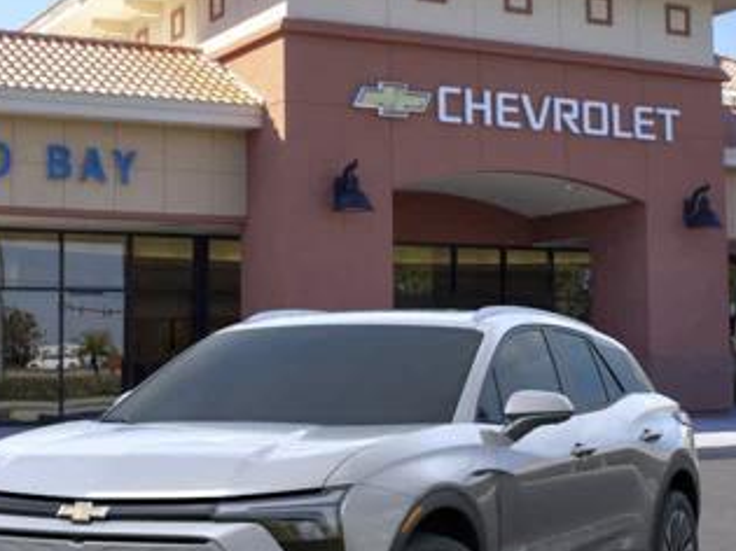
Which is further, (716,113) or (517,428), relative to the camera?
(716,113)

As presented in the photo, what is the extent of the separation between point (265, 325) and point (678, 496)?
2.54m

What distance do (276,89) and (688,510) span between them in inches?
690

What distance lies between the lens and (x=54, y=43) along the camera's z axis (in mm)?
25789

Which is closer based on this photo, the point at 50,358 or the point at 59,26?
the point at 50,358

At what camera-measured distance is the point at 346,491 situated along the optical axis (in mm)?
4729

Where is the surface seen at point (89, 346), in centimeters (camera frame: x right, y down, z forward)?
(-557, 142, 2677)

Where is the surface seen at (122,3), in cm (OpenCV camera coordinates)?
(-529, -584, 2934)

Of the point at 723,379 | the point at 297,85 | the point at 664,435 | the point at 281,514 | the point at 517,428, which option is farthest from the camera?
the point at 723,379

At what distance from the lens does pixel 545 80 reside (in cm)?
2659

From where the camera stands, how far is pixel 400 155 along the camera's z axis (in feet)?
82.1

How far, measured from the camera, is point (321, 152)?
952 inches

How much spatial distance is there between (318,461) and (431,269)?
1011 inches

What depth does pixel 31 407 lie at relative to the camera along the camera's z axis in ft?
85.8

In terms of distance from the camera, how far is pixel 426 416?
5.59m

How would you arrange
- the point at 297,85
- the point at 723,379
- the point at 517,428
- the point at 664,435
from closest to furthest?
the point at 517,428 < the point at 664,435 < the point at 297,85 < the point at 723,379

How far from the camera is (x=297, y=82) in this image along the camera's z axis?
78.6ft

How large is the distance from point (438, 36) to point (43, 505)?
21.5 meters

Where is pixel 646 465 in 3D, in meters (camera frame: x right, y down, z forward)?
(1.43, 0.98, 6.96)

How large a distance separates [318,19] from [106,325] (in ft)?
24.8

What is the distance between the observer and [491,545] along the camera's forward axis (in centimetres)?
542

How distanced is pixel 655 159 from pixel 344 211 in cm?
736

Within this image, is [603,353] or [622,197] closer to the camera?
[603,353]
